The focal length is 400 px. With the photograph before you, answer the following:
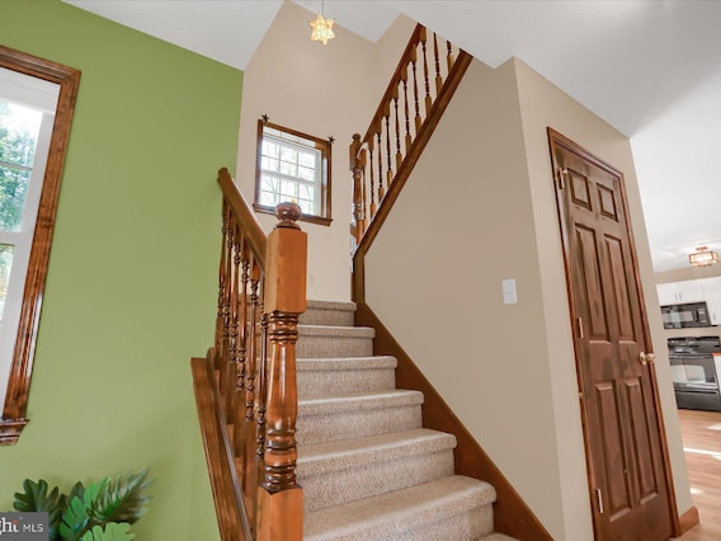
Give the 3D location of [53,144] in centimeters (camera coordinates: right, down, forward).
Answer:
(-143, -59, 188)

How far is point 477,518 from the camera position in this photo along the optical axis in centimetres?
183

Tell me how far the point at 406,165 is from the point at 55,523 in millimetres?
2573

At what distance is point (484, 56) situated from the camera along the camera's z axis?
2111mm

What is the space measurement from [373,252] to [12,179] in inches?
81.8

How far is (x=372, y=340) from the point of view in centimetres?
284

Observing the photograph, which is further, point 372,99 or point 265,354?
point 372,99

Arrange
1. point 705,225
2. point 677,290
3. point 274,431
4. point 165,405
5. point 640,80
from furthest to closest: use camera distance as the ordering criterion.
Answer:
point 677,290 → point 705,225 → point 640,80 → point 165,405 → point 274,431

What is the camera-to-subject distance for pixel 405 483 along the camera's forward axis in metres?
1.89

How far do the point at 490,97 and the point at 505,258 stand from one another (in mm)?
917

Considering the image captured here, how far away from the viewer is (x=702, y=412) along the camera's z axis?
6.46 metres

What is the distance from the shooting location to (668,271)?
7.80 meters

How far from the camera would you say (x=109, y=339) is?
1879mm

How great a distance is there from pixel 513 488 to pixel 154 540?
1.68m

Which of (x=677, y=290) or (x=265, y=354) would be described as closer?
(x=265, y=354)

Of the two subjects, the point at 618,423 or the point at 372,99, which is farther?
the point at 372,99

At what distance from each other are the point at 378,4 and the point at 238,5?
4.04 metres

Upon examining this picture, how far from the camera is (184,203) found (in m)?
2.17

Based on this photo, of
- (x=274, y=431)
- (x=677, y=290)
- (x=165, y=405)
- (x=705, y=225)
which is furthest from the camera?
(x=677, y=290)

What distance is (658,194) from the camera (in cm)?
416

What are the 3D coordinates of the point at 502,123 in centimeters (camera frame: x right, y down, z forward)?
(76, -79, 212)

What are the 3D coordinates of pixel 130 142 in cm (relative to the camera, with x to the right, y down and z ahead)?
(-118, -66, 206)

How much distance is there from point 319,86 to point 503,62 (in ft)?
12.0
